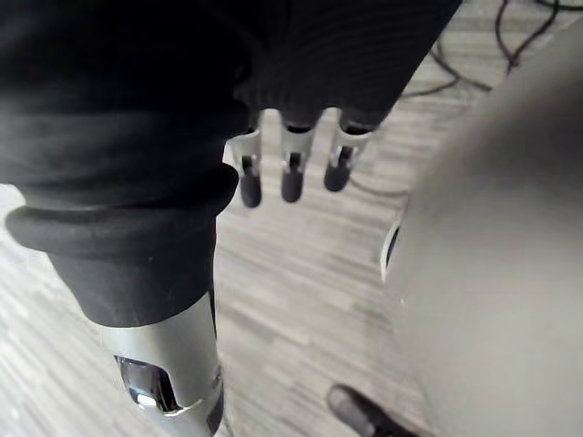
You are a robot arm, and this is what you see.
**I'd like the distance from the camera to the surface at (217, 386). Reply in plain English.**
About 9.3 cm.

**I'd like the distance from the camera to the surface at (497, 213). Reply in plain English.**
About 13.2 cm.

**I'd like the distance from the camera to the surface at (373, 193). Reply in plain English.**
About 60.1 cm.

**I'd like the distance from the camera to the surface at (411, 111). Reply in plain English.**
About 58.6 cm.

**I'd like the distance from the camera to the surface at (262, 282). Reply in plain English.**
About 68.6 cm.

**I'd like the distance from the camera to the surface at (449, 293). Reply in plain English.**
About 14.9 cm.

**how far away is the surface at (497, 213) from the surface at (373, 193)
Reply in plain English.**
They're about 48.3 cm apart.

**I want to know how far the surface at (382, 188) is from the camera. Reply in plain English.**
Maybe 59.5 cm.

